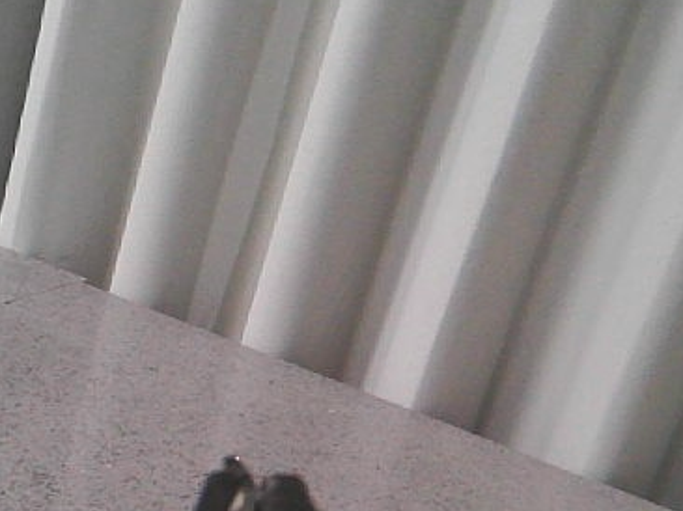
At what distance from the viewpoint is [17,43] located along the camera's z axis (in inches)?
30.46

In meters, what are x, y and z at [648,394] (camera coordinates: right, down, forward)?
(0.214, 0.098, 0.663)

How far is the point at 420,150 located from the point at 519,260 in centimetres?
11.0

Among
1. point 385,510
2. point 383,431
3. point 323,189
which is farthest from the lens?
point 323,189

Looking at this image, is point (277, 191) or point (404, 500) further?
point (277, 191)

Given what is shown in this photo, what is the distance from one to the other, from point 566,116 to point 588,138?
28 millimetres

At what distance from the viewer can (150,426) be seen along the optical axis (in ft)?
1.729

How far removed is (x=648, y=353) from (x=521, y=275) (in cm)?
10.1

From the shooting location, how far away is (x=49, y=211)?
30.15 inches

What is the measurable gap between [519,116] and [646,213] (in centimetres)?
10.9

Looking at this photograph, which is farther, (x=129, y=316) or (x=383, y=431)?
(x=129, y=316)

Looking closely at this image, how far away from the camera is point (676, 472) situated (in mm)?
691

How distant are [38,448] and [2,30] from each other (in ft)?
1.449

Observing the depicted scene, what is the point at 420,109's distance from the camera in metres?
0.692

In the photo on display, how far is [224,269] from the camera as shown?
0.751m

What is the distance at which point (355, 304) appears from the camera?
72.3 cm

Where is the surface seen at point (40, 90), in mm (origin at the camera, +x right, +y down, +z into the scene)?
(-247, -136, 739)

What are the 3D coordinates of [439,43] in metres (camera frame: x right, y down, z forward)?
(0.070, -0.154, 0.682)

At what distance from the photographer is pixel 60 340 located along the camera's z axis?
2.005 feet

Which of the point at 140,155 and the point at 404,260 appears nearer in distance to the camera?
the point at 404,260

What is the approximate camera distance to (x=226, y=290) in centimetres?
75.2

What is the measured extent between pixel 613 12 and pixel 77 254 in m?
0.463

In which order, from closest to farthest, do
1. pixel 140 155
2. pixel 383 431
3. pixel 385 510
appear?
pixel 385 510 < pixel 383 431 < pixel 140 155
